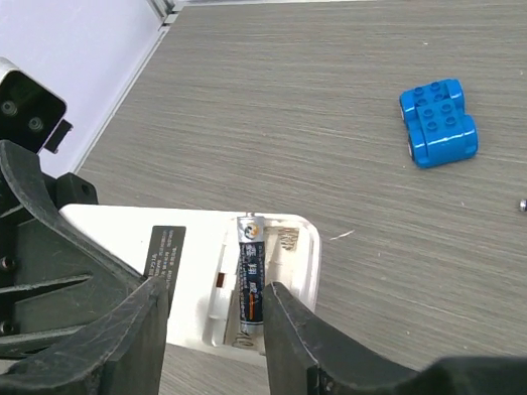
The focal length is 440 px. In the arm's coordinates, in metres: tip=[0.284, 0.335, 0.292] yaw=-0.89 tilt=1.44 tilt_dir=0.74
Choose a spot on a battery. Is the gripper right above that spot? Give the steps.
Battery: at (248, 223)
Where the gripper would land: (228, 303)
Offset right in the image ≈ 0.014 m
Offset up in the image ≈ 0.025 m
Image right, in the arm's axes = (cos(yaw), sin(yaw)) = (cos(-0.89), sin(-0.89)) = (0.629, -0.777)
Image up, in the arm's axes = (-sin(yaw), cos(yaw)) = (0.777, 0.629)
Move = offset right × image right + offset up × image up = 0.014 × (0.629, -0.777) + 0.025 × (0.777, 0.629) = (0.028, 0.005) m
Goal = tip + move = (0.284, 0.335) + (0.028, 0.005) = (0.312, 0.340) m
Length of the move = √(0.028² + 0.005²) = 0.028 m
Lined up (within 0.02 m)? 0.028 ≥ 0.02, so no
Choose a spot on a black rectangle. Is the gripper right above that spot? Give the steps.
Black rectangle: at (168, 235)
Where the gripper would land: (228, 303)
Offset right in the image ≈ -0.022 m
Offset up in the image ≈ 0.031 m
Image right, in the arm's axes = (cos(yaw), sin(yaw)) = (cos(-0.89), sin(-0.89)) = (0.629, -0.777)
Image up, in the arm's axes = (-sin(yaw), cos(yaw)) = (0.777, 0.629)
Move = offset right × image right + offset up × image up = -0.022 × (0.629, -0.777) + 0.031 × (0.777, 0.629) = (0.010, 0.037) m
Goal = tip + move = (0.284, 0.335) + (0.010, 0.037) = (0.294, 0.372) m
Length of the move = √(0.010² + 0.037²) = 0.038 m
Lined up (within 0.02 m)? 0.038 ≥ 0.02, so no
